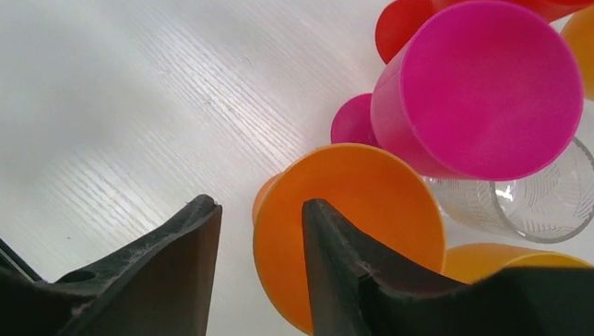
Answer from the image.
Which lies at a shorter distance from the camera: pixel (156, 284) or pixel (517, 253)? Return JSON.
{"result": "pixel (156, 284)"}
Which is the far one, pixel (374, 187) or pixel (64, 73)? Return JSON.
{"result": "pixel (64, 73)"}
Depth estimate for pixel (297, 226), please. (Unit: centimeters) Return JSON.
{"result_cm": 16.8}
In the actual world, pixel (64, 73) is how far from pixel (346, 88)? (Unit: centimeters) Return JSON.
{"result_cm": 23.8}
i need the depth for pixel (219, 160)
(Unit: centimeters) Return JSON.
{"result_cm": 32.8}
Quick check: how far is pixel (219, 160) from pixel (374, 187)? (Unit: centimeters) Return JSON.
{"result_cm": 18.4}
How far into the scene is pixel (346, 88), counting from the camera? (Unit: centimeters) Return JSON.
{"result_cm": 34.4}
